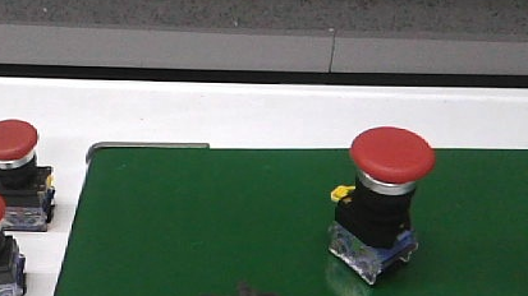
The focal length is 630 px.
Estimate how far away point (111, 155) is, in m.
0.402
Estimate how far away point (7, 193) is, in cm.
41.9
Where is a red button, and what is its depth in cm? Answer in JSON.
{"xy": [394, 156], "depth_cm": 29.5}
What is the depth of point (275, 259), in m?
0.339
